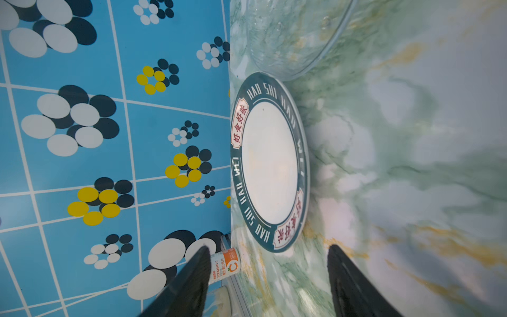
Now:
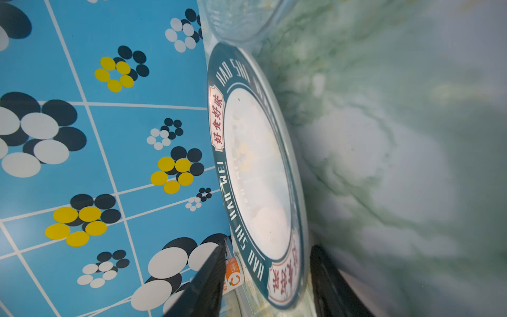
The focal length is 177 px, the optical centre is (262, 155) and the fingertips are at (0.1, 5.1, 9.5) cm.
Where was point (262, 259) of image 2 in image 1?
[268, 227]
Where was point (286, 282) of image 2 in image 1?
[289, 230]
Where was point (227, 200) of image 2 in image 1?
[238, 188]
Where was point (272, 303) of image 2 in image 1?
[276, 250]
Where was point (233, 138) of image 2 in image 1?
[252, 137]
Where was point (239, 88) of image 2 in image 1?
[265, 101]
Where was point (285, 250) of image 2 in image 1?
[290, 210]
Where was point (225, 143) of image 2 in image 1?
[243, 142]
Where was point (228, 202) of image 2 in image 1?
[239, 190]
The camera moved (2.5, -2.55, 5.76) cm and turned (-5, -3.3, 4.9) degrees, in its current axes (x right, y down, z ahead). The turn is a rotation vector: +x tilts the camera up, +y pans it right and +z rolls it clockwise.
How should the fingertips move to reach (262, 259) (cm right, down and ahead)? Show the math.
Match in image 1: (268, 227)
Lens distortion: small
Corrected for the turn = (268, 227) rotated by (5, 3.3, -4.9) degrees = (283, 209)
Disparity in y = 209 - 259 = -50 px
Pixels from centre = 209 - 155 = 54 px
Depth = (focal length * move down - pixels from centre * move ahead) / disparity = (177 * (-2.55) - 54 * 5.76) / (-50) = (-451.35 - 311.04) / (-50) = -762.39 / (-50) = 15.2 cm
Right of the camera ~ -0.1 cm
Down from the camera ~ 8.4 cm
From the fingertips = (right, down, depth) - fingertips = (-0.1, 8.4, 15.2) - (0.1, 5.1, 9.5) = (-0.2, 3.3, 5.7) cm
Between the fingers? no
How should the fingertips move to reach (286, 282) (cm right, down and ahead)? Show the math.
Match in image 1: (289, 230)
Lens distortion: small
Corrected for the turn = (289, 230) rotated by (5, 3.3, -4.9) degrees = (304, 210)
Disparity in y = 210 - 282 = -72 px
Pixels from centre = 210 - 155 = 55 px
Depth = (focal length * move down - pixels from centre * move ahead) / disparity = (177 * (-2.55) - 55 * 5.76) / (-72) = (-451.35 - 316.8) / (-72) = -768.15 / (-72) = 10.7 cm
Right of the camera ~ 1.4 cm
Down from the camera ~ 7.2 cm
From the fingertips = (right, down, depth) - fingertips = (1.4, 7.2, 10.7) - (0.1, 5.1, 9.5) = (1.3, 2.1, 1.2) cm
Between the fingers? no
